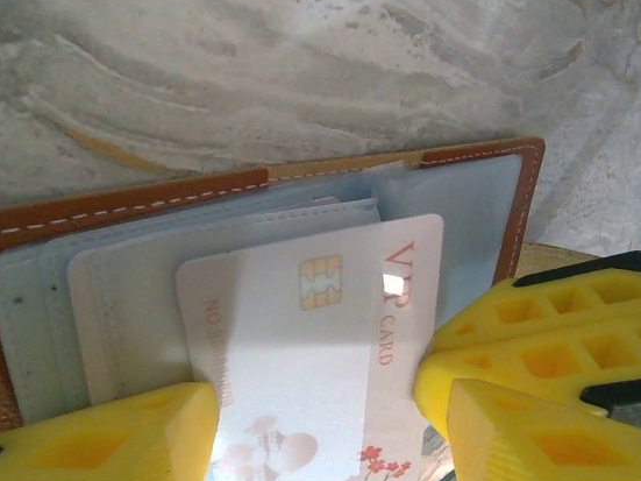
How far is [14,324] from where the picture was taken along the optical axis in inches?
2.58

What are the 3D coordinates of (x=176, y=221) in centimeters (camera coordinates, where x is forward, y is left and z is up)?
(7.6, 2.4, 0.3)

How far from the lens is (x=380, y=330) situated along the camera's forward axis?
0.335ft

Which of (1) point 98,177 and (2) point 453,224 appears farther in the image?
(2) point 453,224

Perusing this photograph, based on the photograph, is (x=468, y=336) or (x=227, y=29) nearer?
(x=227, y=29)

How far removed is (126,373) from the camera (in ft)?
0.253

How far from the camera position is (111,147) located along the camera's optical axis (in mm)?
71

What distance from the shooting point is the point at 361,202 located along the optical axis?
92 mm

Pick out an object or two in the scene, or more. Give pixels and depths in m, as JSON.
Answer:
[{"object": "brown card holder", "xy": [118, 203], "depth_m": 0.072}, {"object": "pale credit card", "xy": [315, 337], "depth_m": 0.096}]

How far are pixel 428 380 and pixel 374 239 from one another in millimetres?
40

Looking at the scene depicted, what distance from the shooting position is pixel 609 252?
253mm

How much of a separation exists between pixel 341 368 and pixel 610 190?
18.2cm

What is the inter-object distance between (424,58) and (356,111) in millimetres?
22

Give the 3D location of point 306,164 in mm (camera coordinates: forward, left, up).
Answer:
(96, 3, 16)

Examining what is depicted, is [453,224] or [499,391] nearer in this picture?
[499,391]

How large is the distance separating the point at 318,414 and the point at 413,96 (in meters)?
0.078

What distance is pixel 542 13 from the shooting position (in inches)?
4.99

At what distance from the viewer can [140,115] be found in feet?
0.235
